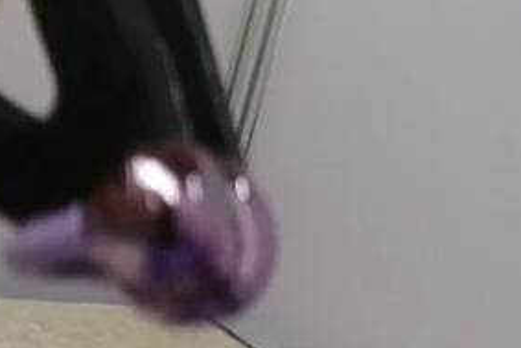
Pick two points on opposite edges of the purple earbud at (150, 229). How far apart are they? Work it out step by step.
Actual size ≈ 1.5 cm
Edges: (128, 293), (180, 144)
Apparent size = √((180 - 128)² + (293 - 144)²) = 158 px
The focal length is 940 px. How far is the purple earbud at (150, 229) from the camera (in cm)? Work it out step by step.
Depth = focal length × actual size / apparent size = 940 × 1.5 / 158 = 8.9 cm
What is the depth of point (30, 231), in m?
0.09
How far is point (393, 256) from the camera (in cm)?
81.3
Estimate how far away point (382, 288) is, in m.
0.82
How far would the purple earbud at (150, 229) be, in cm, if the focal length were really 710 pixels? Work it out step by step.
Depth = focal length × actual size / apparent size = 710 × 1.5 / 158 = 6.7 cm
